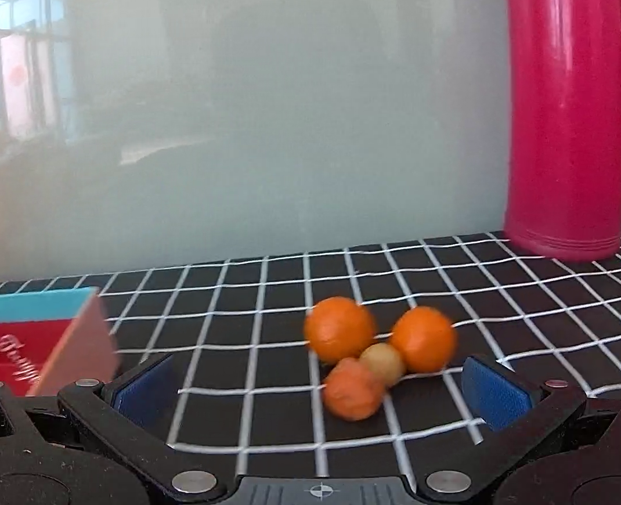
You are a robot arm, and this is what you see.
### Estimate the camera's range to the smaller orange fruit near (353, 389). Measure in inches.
Maybe 8.3 inches.

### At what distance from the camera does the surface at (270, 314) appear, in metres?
Close to 0.329 metres.

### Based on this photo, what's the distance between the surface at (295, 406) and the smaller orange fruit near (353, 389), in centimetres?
Estimated: 4.2 centimetres.

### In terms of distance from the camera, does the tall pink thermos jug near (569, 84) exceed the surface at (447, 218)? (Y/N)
N

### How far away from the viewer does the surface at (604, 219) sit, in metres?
The surface at (604, 219) sits about 0.349 metres away.

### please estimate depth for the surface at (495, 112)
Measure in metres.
That's 0.430 metres.

